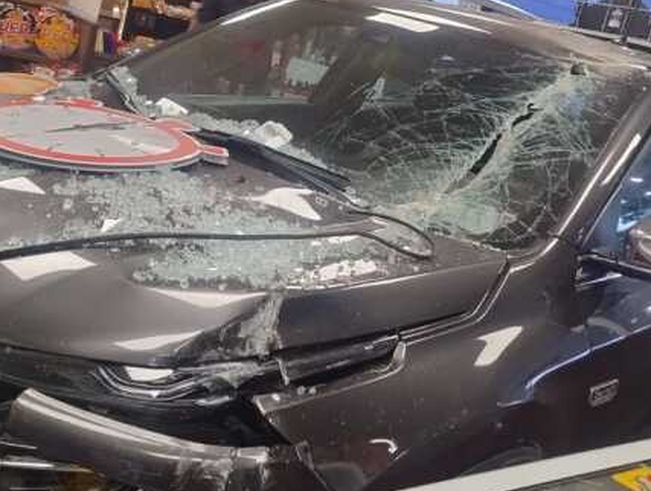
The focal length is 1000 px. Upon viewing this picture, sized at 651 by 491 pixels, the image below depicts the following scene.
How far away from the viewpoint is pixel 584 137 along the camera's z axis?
2.39 m

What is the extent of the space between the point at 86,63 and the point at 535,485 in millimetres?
5738

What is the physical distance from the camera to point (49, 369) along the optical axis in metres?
1.55

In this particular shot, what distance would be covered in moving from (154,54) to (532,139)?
120 centimetres

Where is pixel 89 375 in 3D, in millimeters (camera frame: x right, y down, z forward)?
(-372, 204, 1558)

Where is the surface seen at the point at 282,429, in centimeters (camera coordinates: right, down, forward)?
(-7, 29, 160)

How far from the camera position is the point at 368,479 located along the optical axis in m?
1.71

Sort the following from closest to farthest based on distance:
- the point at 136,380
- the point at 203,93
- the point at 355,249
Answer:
the point at 136,380, the point at 355,249, the point at 203,93

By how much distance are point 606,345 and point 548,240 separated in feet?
0.95

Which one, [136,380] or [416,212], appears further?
[416,212]

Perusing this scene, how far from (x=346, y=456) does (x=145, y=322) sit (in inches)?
15.9

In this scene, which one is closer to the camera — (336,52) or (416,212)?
(416,212)

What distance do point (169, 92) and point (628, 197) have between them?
1.25 m

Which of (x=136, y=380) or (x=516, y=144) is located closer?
(x=136, y=380)

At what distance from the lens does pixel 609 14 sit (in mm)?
5250

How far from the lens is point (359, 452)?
1.69 meters

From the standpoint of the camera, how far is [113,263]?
1.69 m

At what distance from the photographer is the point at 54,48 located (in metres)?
6.57

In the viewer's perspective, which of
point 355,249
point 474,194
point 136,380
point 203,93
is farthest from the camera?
point 203,93

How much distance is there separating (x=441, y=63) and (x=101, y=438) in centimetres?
154

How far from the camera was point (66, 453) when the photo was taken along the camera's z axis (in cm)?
146

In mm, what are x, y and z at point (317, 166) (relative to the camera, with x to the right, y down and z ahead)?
(-19, -180, 2279)

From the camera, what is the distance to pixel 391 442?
173cm
